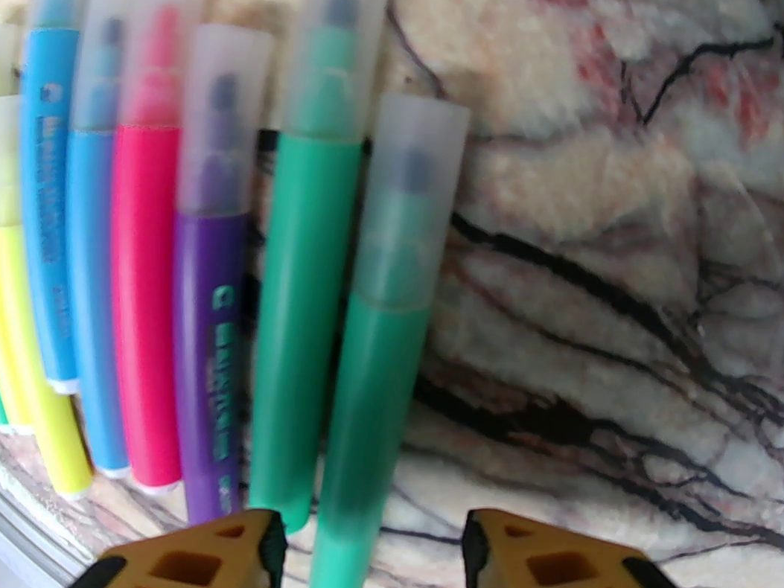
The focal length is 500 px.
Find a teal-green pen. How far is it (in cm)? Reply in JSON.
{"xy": [343, 13], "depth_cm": 8.1}
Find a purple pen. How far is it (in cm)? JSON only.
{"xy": [231, 57], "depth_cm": 8.4}
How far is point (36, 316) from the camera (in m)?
0.109
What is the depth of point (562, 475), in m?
0.099
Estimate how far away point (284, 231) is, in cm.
8.8
